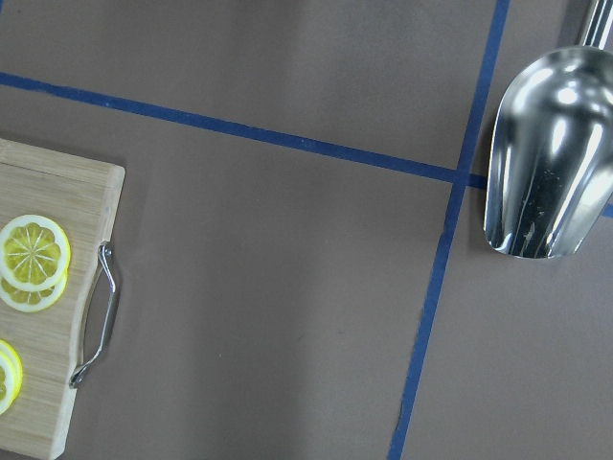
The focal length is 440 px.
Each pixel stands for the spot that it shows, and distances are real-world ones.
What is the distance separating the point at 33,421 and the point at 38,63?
0.289 m

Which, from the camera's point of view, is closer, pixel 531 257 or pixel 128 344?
pixel 531 257

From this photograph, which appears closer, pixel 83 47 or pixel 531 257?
pixel 531 257

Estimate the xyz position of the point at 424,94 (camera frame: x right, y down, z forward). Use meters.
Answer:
(0.091, -0.104, 0.344)

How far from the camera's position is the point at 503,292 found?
1.118 ft

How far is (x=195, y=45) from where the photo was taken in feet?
1.167

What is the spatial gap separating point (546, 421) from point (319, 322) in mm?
189

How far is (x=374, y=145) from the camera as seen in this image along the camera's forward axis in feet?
1.136

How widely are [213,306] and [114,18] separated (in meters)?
0.247

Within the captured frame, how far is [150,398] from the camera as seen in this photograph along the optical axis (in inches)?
14.11

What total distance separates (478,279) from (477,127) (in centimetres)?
11.7

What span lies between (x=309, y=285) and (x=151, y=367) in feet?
0.475

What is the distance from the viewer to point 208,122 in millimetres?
355

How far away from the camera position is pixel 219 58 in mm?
354

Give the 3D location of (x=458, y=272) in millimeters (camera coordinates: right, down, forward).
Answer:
(117, 34, 343)

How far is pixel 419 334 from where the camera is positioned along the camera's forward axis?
13.57 inches

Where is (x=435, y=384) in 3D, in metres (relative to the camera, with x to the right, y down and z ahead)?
(0.099, 0.121, 0.344)

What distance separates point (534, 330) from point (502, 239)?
0.250 feet

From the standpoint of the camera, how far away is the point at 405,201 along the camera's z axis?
1.132ft

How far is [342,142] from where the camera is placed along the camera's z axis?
348 mm
